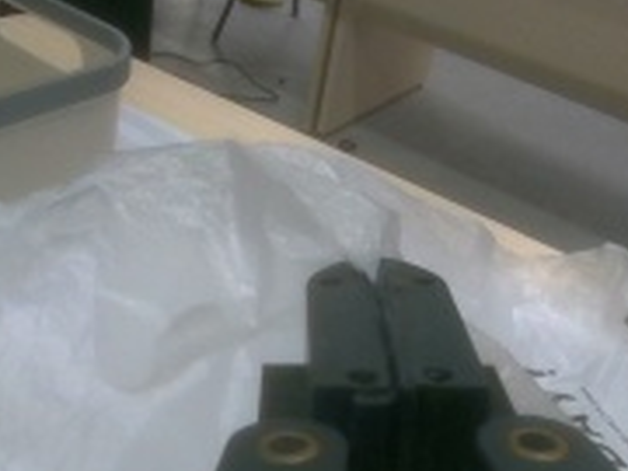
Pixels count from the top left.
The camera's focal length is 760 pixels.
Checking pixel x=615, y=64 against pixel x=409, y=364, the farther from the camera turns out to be pixel x=615, y=64.
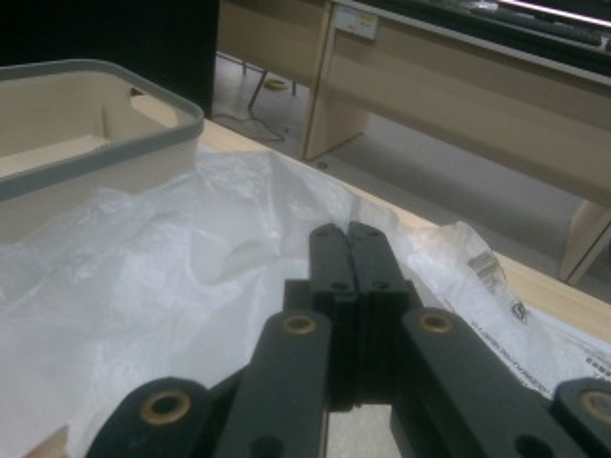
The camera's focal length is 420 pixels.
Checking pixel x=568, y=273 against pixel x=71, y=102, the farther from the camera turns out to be pixel x=568, y=273.
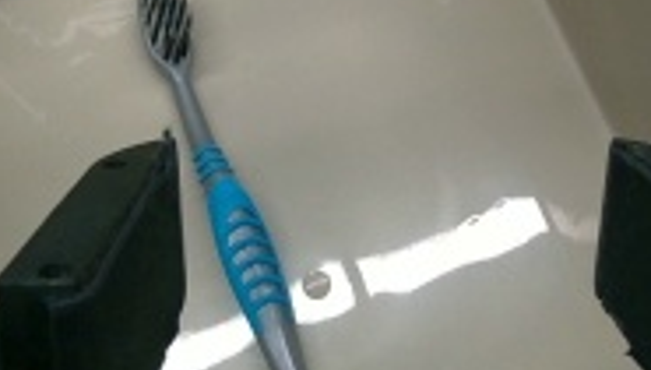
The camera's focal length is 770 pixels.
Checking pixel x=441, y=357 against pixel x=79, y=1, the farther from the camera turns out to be pixel x=79, y=1.
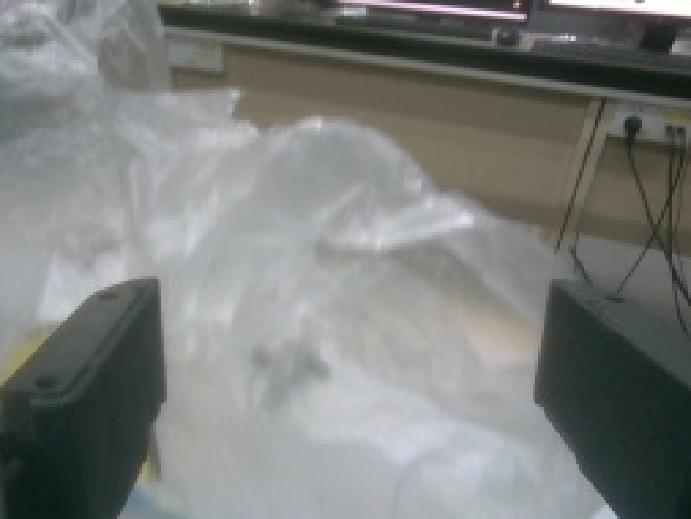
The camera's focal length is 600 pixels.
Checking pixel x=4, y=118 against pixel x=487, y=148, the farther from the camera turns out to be pixel x=487, y=148.
